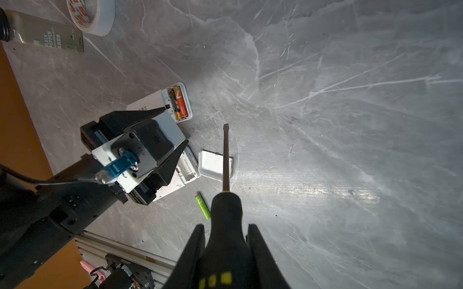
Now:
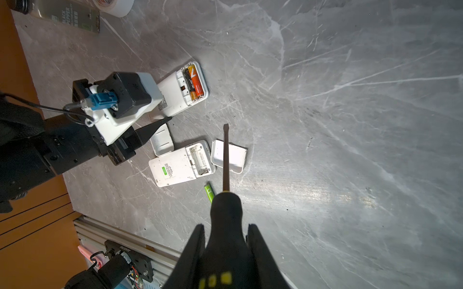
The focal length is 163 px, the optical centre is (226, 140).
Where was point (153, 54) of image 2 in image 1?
[136, 70]
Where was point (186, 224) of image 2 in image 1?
[182, 234]
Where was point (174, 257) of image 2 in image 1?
[173, 267]
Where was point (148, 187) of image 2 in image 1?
hidden
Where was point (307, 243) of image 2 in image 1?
[298, 247]
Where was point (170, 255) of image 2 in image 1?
[169, 265]
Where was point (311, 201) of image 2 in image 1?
[297, 206]
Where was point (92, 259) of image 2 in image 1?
[92, 274]
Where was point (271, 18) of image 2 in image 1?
[244, 31]
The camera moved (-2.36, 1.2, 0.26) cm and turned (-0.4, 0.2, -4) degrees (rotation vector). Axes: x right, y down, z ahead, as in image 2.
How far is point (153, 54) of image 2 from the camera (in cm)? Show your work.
Same point in image 1: (136, 70)
Lens distortion: small, but non-square pixels can throw off triangulation
Depth by eye: about 27.9 cm
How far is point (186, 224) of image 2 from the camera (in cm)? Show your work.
Same point in image 1: (182, 234)
Lens distortion: small, but non-square pixels can throw off triangulation
Depth by eye: about 33.6 cm
